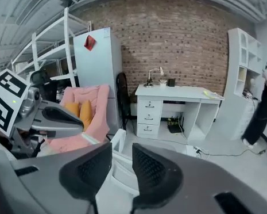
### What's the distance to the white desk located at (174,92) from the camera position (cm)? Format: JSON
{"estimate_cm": 113.0}

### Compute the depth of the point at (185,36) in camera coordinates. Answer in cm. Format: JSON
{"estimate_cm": 111.9}

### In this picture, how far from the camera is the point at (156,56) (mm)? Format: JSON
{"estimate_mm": 1344}

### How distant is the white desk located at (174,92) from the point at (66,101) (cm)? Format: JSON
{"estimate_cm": 144.3}

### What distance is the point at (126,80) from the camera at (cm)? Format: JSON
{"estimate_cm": 158.9}

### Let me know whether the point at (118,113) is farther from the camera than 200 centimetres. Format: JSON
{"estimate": false}

